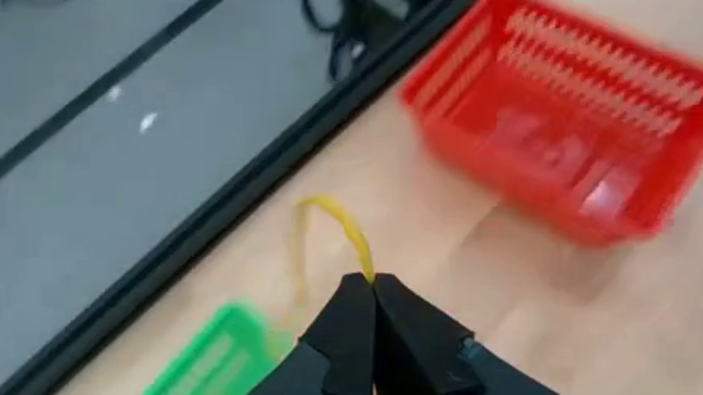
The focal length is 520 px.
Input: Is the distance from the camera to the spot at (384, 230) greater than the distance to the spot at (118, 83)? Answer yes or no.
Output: No.
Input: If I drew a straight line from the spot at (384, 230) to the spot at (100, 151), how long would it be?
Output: Approximately 1319 millimeters.
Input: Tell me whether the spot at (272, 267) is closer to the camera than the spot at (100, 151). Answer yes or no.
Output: Yes.
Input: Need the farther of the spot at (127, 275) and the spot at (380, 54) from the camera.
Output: The spot at (380, 54).
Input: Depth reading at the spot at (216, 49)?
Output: Approximately 1541 millimeters.
